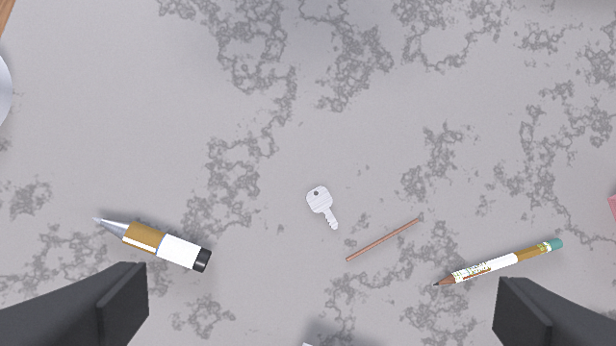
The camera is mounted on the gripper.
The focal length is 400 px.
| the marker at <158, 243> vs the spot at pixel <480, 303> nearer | The marker at <158, 243> |
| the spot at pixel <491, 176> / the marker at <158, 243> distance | 28 centimeters |
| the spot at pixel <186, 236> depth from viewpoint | 32 centimeters |
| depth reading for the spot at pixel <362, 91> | 34 centimeters |
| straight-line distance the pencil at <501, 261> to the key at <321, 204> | 16 centimeters |
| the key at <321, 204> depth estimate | 33 centimeters |
